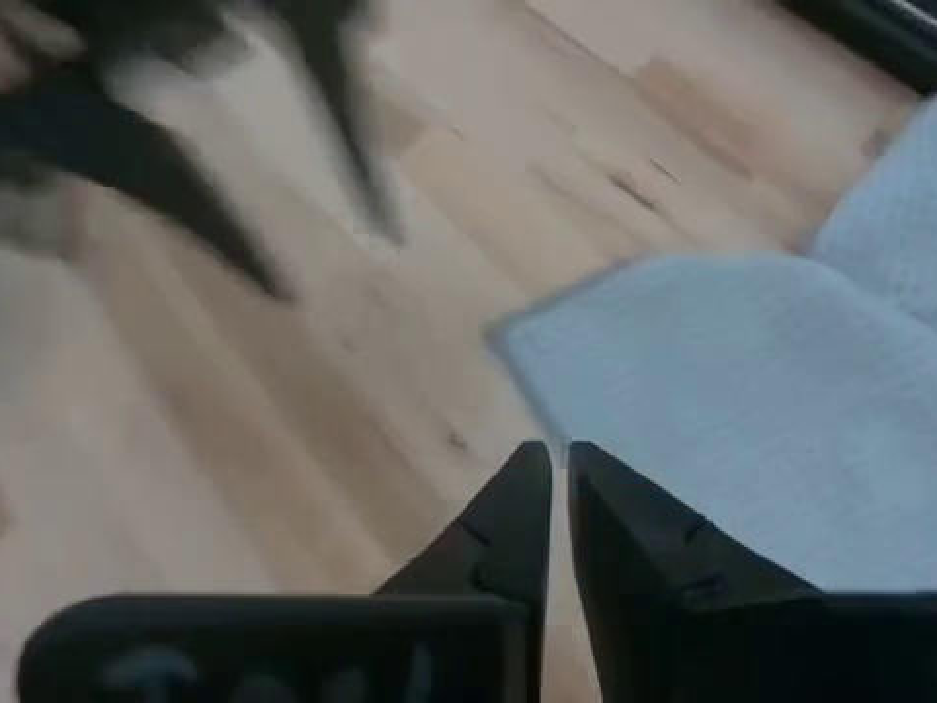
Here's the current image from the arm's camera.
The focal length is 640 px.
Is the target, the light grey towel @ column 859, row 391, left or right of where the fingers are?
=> right
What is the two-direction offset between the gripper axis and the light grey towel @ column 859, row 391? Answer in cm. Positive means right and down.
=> (15.3, 5.9)
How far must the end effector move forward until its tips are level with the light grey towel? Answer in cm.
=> 16.3
